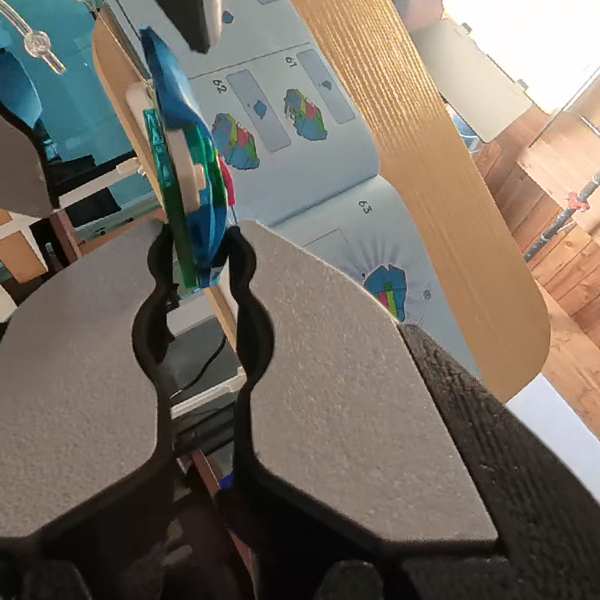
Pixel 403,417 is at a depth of 8.3 centimeters.
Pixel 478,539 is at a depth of 7.0 centimeters.
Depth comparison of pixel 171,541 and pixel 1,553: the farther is pixel 171,541.
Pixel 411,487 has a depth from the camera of 7.4 centimeters.
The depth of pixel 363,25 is 41.1 centimeters.
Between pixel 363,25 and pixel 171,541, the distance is 158.7 centimeters.
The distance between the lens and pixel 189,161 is 11.0 centimeters.
